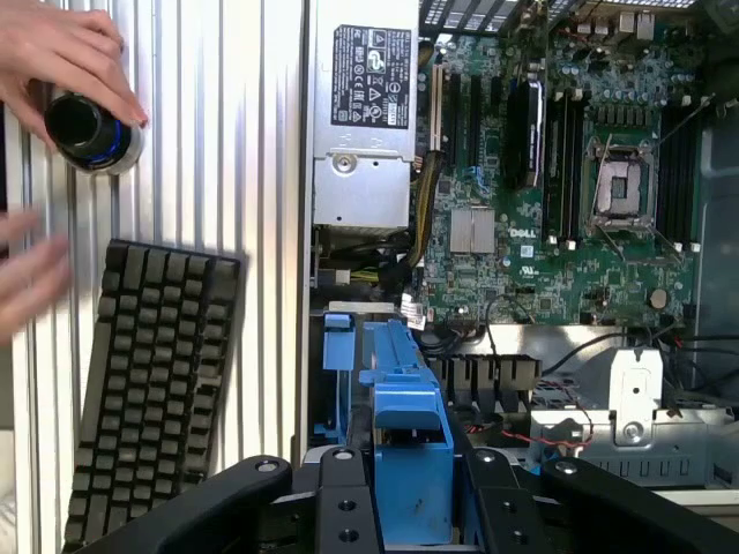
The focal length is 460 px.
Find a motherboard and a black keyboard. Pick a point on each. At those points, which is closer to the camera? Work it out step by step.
Motherboard: at (586, 239), depth ≈ 46.8 cm
Black keyboard: at (168, 300), depth ≈ 42.4 cm
Comparison: 42.4 < 46.8
Closer: black keyboard
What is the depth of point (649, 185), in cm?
47.0
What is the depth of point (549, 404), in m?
0.41
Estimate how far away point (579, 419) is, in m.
0.39
